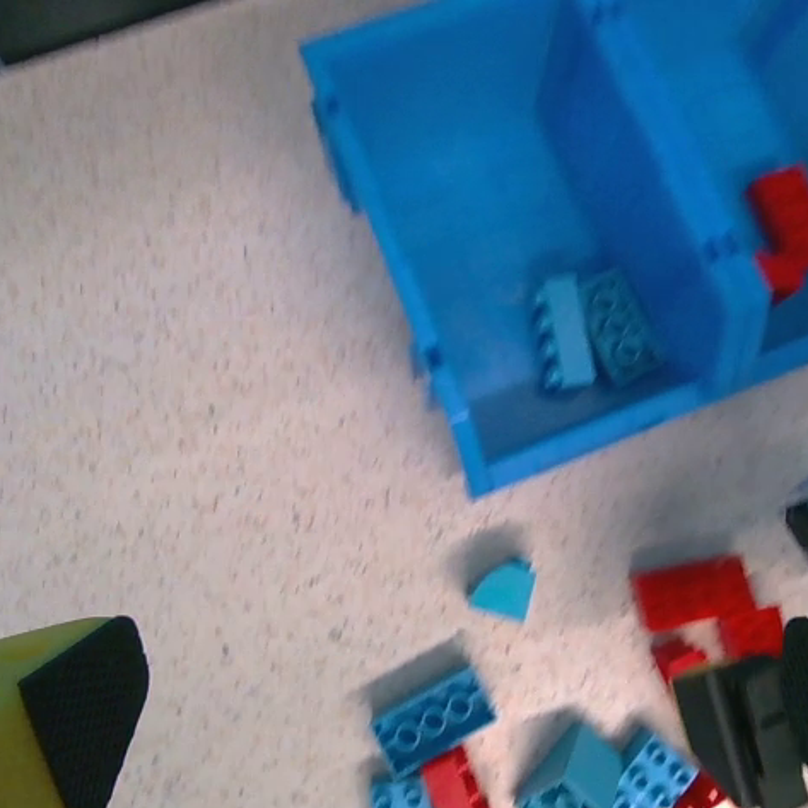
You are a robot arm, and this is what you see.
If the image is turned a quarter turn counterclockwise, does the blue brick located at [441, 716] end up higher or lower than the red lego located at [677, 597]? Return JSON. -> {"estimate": "lower"}
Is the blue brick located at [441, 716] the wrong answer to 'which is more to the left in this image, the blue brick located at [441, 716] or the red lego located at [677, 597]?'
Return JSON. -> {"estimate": "no"}
